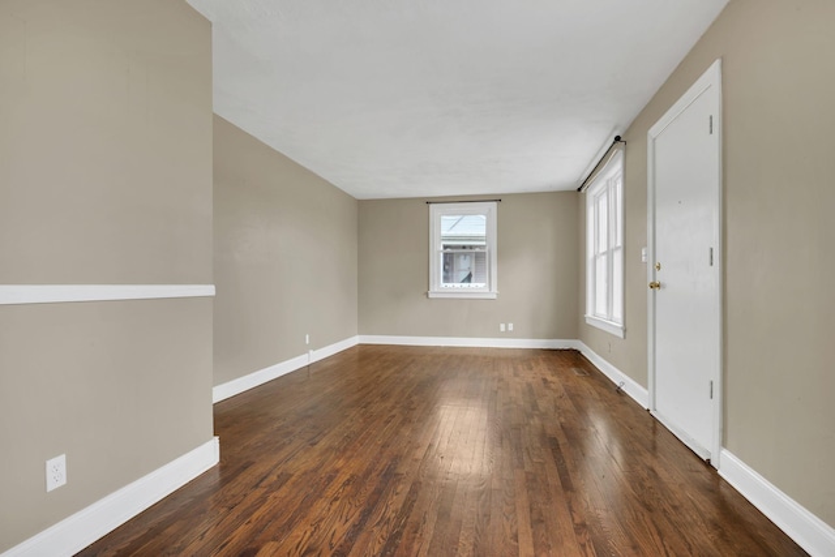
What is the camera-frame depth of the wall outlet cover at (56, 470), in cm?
151.9
